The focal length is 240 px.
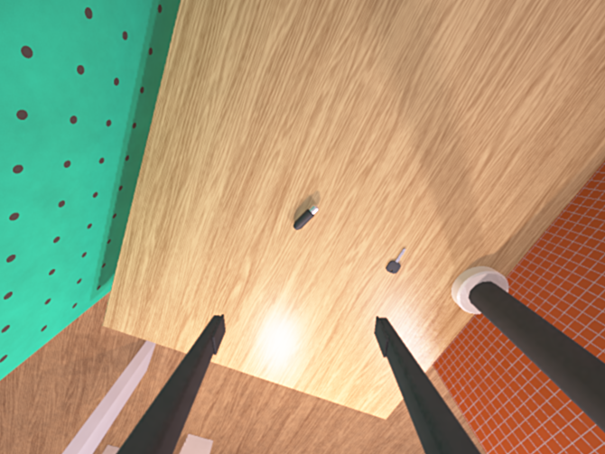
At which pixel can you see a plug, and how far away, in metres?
(305,217), 0.387 metres

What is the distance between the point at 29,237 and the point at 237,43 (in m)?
0.370

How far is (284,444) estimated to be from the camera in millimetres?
1759

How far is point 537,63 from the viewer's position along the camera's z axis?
1.107 feet

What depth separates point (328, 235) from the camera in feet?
1.366

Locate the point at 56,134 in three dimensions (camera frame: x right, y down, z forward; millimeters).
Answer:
(-292, -111, 272)

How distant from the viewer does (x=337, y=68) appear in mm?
331

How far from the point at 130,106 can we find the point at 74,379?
2.008 meters

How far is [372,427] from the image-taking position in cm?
171.4

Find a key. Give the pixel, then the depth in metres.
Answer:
(395, 264), 0.435 metres

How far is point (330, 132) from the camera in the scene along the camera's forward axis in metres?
0.359

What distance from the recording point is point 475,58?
332 millimetres

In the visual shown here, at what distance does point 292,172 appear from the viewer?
0.378 m

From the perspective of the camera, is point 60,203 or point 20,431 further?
point 20,431

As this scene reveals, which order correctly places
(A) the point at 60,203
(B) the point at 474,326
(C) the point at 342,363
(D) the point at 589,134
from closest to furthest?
(A) the point at 60,203 → (D) the point at 589,134 → (C) the point at 342,363 → (B) the point at 474,326

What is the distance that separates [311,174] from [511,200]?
0.333 metres

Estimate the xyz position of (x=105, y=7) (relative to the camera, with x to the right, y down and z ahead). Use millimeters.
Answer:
(-229, -255, 265)

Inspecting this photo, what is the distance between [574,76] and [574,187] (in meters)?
0.167

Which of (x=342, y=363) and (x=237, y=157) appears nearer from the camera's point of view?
(x=237, y=157)
